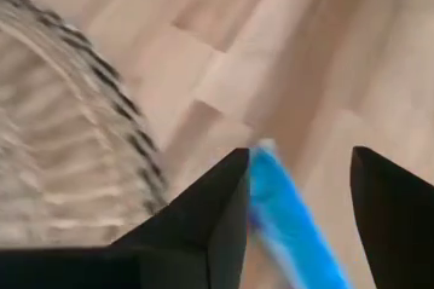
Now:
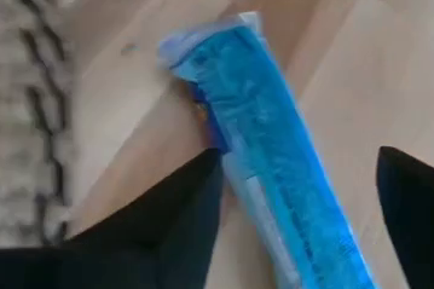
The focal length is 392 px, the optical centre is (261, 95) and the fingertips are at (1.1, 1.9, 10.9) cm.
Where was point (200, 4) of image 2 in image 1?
[235, 135]
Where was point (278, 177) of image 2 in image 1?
[292, 242]
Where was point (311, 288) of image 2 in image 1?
out of view
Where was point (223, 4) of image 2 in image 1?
[249, 133]
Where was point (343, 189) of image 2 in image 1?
[338, 249]
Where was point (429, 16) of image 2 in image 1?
[390, 120]
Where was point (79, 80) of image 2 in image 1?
[172, 193]
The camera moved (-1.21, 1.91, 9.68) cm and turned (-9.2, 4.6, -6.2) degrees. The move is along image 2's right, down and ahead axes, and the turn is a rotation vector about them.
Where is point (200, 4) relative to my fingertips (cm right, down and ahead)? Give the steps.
Match in image 1: (235, 135)
Lens distortion: small
With the camera's turn undone = (235, 135) rotated by (9.2, -4.6, 6.2) degrees = (202, 67)
Disparity in y = 67 - 4 = 63 px
Pixels from centre = 67 - 95 = -28 px
Depth = (focal length * move down - pixels from centre * move ahead) / disparity = (392 * 1.91 - (-28) * 9.68) / 63 = (748.72 - (-271.04)) / 63 = 1019.76 / 63 = 16.2 cm
Right of the camera = (x - centre x) * depth / focal length = (200 - 261) * 16.2 / 392 = -2.5 cm
Down from the camera = (y - centre y) * depth / focal length = (4 - 95) * 16.2 / 392 = -3.8 cm
From the fingertips = (right, down, depth) - fingertips = (-2.5, -3.8, 16.2) - (1.1, 1.9, 10.9) = (-3.6, -5.7, 5.3) cm
Between the fingers? no
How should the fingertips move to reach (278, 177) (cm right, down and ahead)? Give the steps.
Match in image 1: (292, 242)
Lens distortion: small
With the camera's turn undone = (292, 242) rotated by (9.2, -4.6, 6.2) degrees = (248, 174)
Disparity in x = 248 - 278 = -30 px
Pixels from centre = 248 - 261 = -13 px
Depth = (focal length * move right - pixels from centre * move ahead) / disparity = (392 * (-1.21) - (-13) * 9.68) / (-30) = (-474.32 - (-125.84)) / (-30) = -348.48 / (-30) = 11.6 cm
Right of the camera = (x - centre x) * depth / focal length = (278 - 261) * 11.6 / 392 = 0.5 cm
Down from the camera = (y - centre y) * depth / focal length = (177 - 95) * 11.6 / 392 = 2.4 cm
From the fingertips = (right, down, depth) - fingertips = (0.5, 2.4, 11.6) - (1.1, 1.9, 10.9) = (-0.6, 0.5, 0.7) cm
Between the fingers? yes
